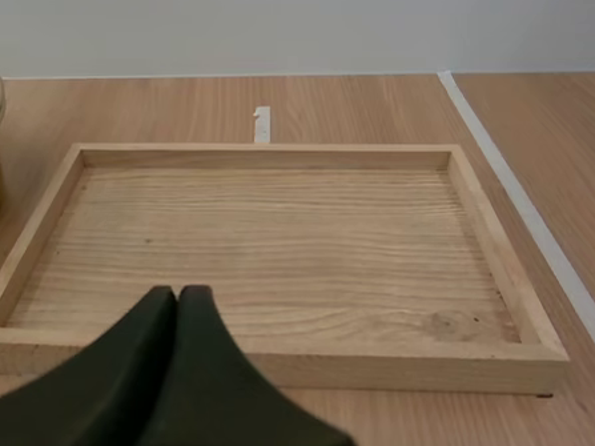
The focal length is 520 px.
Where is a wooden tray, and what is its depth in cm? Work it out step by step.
Position in the image: (261, 244)
Edge pixels: (8, 255), (523, 271)
Size in the image = √((523 − 8)² + (271 − 255)²) = 515 px
Actual size ≈ 26.0 cm
Depth = focal length × actual size ÷ size in the image = 520 × 26.0 ÷ 515 = 26.3 cm
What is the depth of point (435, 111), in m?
0.416
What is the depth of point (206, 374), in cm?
7.4
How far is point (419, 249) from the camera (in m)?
0.283
